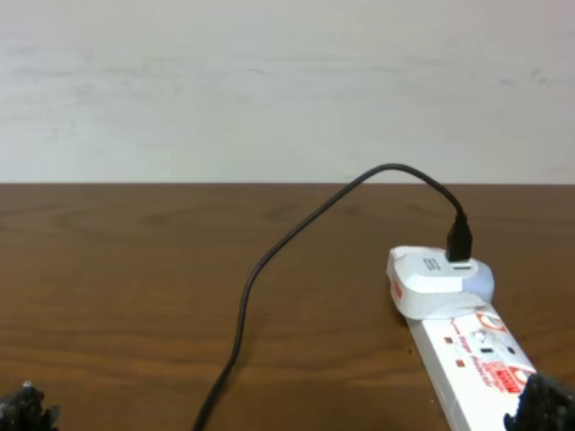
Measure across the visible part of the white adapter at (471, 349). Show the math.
Physical size ≈ 6.2 cm
Edges: (427, 370), (509, 333)
Apparent size = √((509 − 427)² + (370 − 333)²) = 90 px
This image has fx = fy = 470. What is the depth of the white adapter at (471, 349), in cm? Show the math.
Distance = focal length × physical size / apparent size = 470 × 6.2 / 90 = 32.4 cm
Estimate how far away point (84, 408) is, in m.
0.304
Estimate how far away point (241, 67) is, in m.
0.543
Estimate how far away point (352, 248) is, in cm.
47.2
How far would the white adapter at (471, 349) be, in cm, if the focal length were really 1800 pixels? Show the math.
Distance = focal length × physical size / apparent size = 1800 × 6.2 / 90 = 124.0 cm
